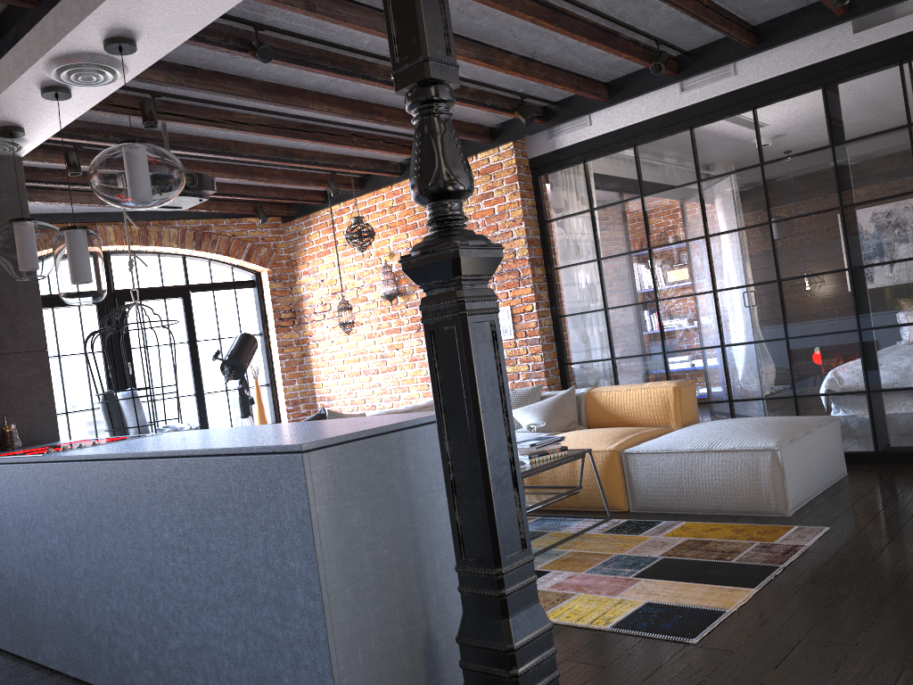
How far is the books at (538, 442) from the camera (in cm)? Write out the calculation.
Opposite edges: (517, 445), (565, 437)
Actual span ~ 25.4 cm
Span in pixels = sqrt((565 - 517)**2 + (445 - 437)**2) = 49 px
Focal length ~ 790 px
Distance = focal length * actual span / span in pixels = 790 * 25.4 / 49 = 409.5 cm
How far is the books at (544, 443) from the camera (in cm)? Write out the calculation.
Opposite edges: (517, 446), (564, 438)
Actual span ~ 24.7 cm
Span in pixels = sqrt((564 - 517)**2 + (446 - 438)**2) = 48 px
Distance = focal length * actual span / span in pixels = 790 * 24.7 / 48 = 406.5 cm
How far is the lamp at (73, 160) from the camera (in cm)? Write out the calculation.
Opposite edges: (73, 146), (79, 176)
Actual span ~ 19.9 cm
Span in pixels = sqrt((79 - 73)**2 + (176 - 146)**2) = 31 px
Distance = focal length * actual span / span in pixels = 790 * 19.9 / 31 = 507.1 cm
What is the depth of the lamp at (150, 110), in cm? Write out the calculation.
Opposite edges: (147, 99), (151, 129)
Actual span ~ 17.3 cm
Span in pixels = sqrt((151 - 147)**2 + (129 - 99)**2) = 30 px
Distance = focal length * actual span / span in pixels = 790 * 17.3 / 30 = 455.6 cm
